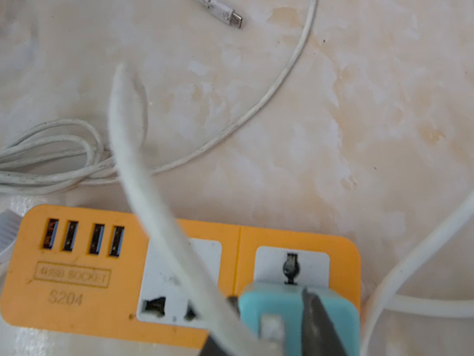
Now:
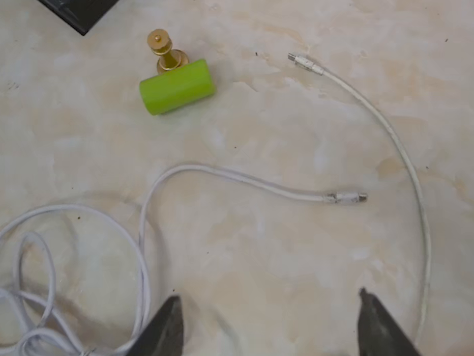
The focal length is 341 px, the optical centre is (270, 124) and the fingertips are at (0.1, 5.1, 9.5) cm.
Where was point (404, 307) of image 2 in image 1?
[200, 136]
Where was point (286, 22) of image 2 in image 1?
out of view
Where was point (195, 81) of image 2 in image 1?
out of view
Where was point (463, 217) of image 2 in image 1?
[322, 105]
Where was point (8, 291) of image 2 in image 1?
out of view
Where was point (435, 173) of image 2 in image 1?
[327, 51]
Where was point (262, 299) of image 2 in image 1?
[82, 42]
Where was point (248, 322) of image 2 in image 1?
[55, 51]
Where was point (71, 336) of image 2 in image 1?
out of view
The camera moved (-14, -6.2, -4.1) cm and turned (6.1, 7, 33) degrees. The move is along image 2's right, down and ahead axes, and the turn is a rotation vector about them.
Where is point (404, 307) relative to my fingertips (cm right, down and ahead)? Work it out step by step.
Same point in image 1: (200, 136)
Lens distortion: small
With the camera's turn undone = (200, 136) rotated by (-6.1, -7, -33) degrees = (186, 222)
Parallax in x = 186 - 404 = -218 px
Pixels from centre = 186 - 270 = -84 px
Depth = (focal length * move right - pixels from centre * move ahead) / parallax = (341 * (-14) - (-84) * (-4.1)) / (-218) = (-4774 - 344.4) / (-218) = -5118.4 / (-218) = 23.5 cm
Right of the camera: about 9.2 cm
Down from the camera: about 11.8 cm
From the fingertips = (right, down, depth) - fingertips = (9.2, 11.8, 23.5) - (0.1, 5.1, 9.5) = (9.1, 6.7, 14.0) cm
Would closing now pinch that exact spot? no
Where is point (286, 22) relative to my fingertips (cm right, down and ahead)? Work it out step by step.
Same point in image 1: out of view, so can't triangulate
Depth by eye: about 32.3 cm
Right of the camera: about 1.5 cm
Down from the camera: about -9.0 cm
From the fingertips = (right, down, depth) - fingertips = (1.5, -9.0, 32.3) - (0.1, 5.1, 9.5) = (1.4, -14.1, 22.8) cm
Would closing now pinch that exact spot? no
